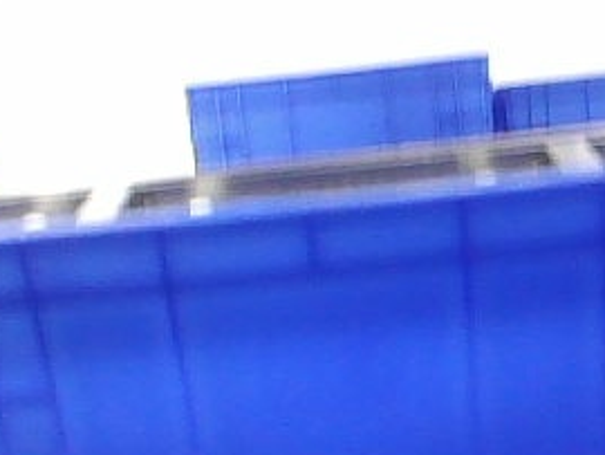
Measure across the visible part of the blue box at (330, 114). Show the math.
True size ~ 43.0 cm
Endpoints: (194, 130), (490, 97)
Apparent size = sqrt((490 - 194)**2 + (130 - 97)**2) = 298 px
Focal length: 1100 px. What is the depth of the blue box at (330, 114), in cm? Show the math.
Distance from the camera = focal length * true size / apparent size = 1100 * 43.0 / 298 = 158.7 cm
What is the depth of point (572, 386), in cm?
53.4
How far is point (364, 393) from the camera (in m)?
0.536
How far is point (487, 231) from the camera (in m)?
0.506
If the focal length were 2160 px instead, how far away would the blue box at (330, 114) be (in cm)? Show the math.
Distance from the camera = focal length * true size / apparent size = 2160 * 43.0 / 298 = 311.7 cm
